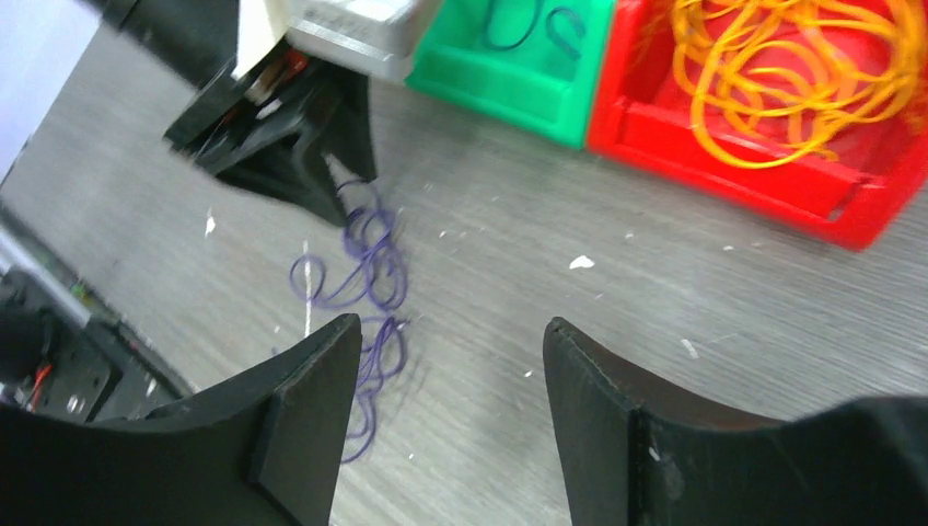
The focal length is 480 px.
The lateral offset of the red bin at (x=839, y=197) from the gripper fingertips is 14.6cm right.
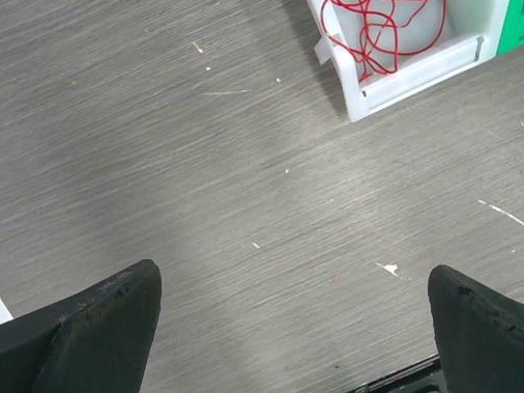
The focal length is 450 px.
The lateral offset of the white plastic bin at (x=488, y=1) from the gripper fingertips is 12.7cm right.
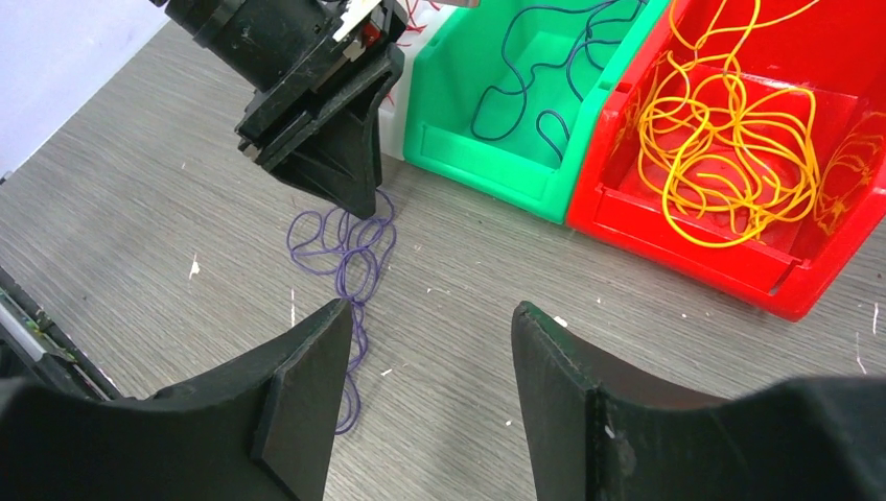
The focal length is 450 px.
The lateral offset of the red bin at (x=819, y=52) from the gripper fingertips is 22.7cm right.
